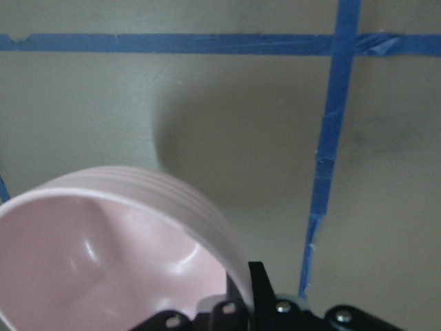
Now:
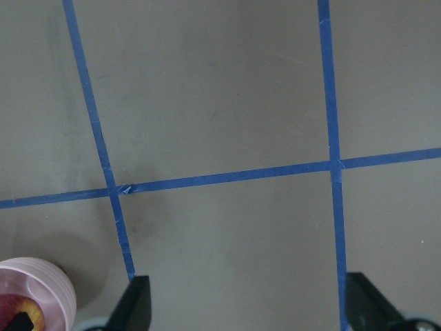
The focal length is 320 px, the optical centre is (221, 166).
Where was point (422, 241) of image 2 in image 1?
out of view
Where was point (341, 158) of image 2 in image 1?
out of view
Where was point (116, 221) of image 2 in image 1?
[327, 114]
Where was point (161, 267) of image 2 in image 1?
[382, 216]
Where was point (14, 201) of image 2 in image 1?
[116, 39]
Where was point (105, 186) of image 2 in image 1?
[331, 30]
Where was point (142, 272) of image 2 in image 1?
[340, 217]
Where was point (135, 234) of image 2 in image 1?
[356, 146]
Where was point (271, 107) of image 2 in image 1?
out of view
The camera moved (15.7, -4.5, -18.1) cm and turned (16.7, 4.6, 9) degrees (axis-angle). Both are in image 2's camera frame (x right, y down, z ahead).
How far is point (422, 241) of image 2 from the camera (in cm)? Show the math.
Match in image 1: out of view, so can't triangulate
Depth ≈ 32.9 cm
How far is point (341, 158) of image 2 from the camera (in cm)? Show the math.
Match in image 1: out of view, so can't triangulate
Depth ≈ 31.5 cm
